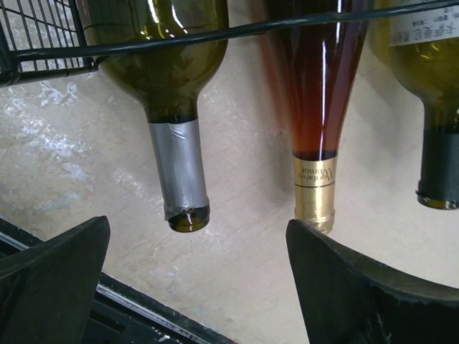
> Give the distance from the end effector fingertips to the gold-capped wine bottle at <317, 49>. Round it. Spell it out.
Twelve centimetres
